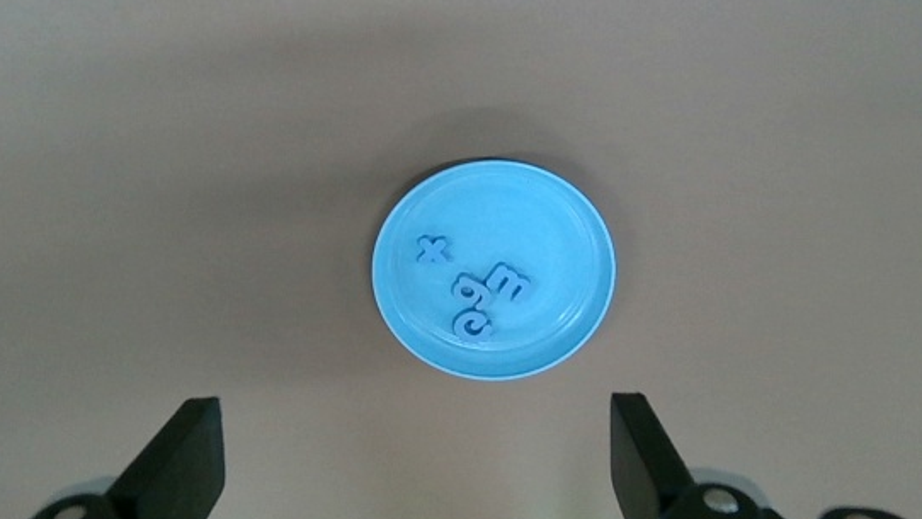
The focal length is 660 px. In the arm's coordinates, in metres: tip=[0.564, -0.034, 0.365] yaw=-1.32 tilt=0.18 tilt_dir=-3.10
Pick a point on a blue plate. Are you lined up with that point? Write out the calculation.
Blue plate: pixel (492, 256)
Going straight down, the gripper lands at: (458, 105)
Error right in the picture ≈ 0.027 m
Error up in the picture ≈ -0.129 m
Picture right, in the arm's axes = (cos(yaw), sin(yaw)) = (cos(-1.32), sin(-1.32)) = (0.248, -0.969)
Picture up, in the arm's axes = (-sin(yaw), cos(yaw)) = (0.969, 0.248)
Move = error right × picture right + error up × picture up = 0.027 × (0.248, -0.969) + (-0.129) × (0.969, 0.248) = (-0.118, -0.058) m
Target = tip + move = (0.564, -0.034) + (-0.118, -0.058) = (0.446, -0.092) m
Length of the move = √((-0.118)² + (-0.058)²) = 0.131 m
Lined up (within 0.02 m)? 0.131 ≥ 0.02, so no
